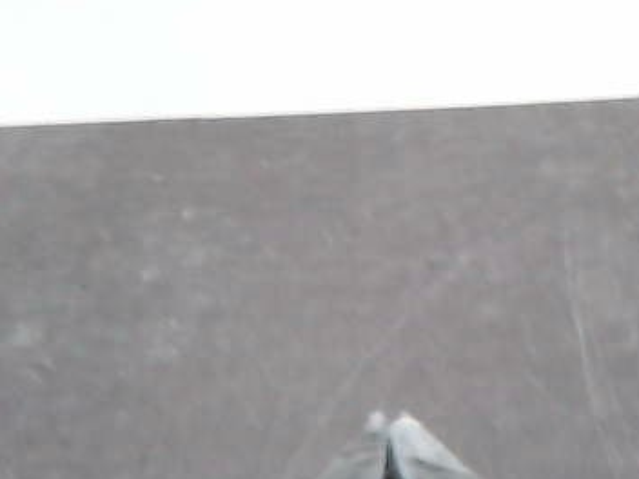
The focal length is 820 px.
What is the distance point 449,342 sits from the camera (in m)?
0.46

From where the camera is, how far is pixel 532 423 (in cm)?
40.2

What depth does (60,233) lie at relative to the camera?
1.960 ft

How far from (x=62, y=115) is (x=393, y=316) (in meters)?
0.43

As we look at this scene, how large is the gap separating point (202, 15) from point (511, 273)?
0.38 meters

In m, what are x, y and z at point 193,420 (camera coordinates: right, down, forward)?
(-0.064, 0.092, 0.420)

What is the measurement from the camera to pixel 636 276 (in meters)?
0.51

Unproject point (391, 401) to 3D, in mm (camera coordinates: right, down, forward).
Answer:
(37, 85, 423)

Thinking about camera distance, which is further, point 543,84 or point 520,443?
point 543,84

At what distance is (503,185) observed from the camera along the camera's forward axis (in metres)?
0.63

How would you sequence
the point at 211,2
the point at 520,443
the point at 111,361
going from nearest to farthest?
the point at 520,443, the point at 111,361, the point at 211,2

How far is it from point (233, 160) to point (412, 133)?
0.532ft

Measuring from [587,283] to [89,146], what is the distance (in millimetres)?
444

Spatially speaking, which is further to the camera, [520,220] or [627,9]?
[627,9]

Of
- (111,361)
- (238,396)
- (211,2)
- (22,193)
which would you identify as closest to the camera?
(238,396)

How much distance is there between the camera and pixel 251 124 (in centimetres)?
76.4

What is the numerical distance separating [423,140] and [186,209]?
22.4 centimetres

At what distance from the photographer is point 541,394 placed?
420mm

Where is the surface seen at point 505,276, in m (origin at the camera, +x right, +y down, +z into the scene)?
(0.120, 0.024, 0.519)

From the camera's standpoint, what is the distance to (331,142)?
72.3 cm

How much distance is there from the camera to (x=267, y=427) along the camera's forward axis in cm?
41.2

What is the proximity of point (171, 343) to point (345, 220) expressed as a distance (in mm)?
174

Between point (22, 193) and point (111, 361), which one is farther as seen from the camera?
point (22, 193)
